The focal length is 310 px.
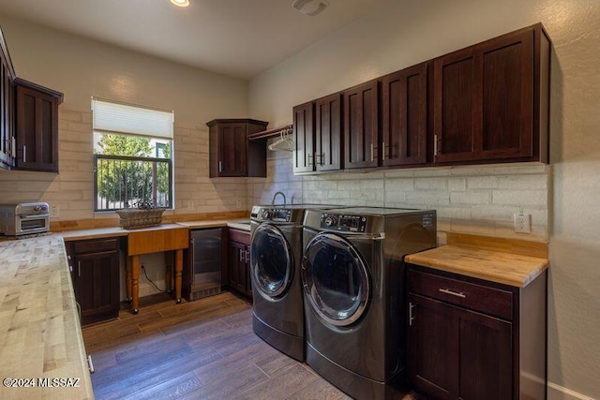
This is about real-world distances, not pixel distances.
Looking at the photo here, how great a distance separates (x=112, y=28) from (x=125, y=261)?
242cm

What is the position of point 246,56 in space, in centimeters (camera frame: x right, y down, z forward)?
(-65, -173, 370)

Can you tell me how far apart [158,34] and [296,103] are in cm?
159

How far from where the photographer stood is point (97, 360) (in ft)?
7.64

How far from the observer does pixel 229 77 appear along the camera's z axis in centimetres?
433

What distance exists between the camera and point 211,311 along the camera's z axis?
127 inches

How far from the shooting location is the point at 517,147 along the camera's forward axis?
5.41ft

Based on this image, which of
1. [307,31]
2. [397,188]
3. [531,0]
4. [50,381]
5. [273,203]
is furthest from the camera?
[273,203]

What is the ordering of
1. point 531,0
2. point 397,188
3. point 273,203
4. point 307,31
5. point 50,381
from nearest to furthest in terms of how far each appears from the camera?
1. point 50,381
2. point 531,0
3. point 397,188
4. point 307,31
5. point 273,203

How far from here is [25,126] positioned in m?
2.62

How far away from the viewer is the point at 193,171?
4066 mm

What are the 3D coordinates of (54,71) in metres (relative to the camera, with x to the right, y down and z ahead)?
(-2.47, -1.29, 3.09)

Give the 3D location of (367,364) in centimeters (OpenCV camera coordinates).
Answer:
(40, 99, 185)

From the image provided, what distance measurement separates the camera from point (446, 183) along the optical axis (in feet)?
7.56

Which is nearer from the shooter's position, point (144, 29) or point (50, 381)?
point (50, 381)

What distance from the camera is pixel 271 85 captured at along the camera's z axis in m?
4.06

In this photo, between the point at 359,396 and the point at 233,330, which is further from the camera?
the point at 233,330

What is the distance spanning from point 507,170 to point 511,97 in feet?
1.70

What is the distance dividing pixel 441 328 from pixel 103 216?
11.4ft

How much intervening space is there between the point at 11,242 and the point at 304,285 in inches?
93.5

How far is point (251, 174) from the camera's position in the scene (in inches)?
159

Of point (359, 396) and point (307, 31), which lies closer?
point (359, 396)

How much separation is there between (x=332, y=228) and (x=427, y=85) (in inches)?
44.5
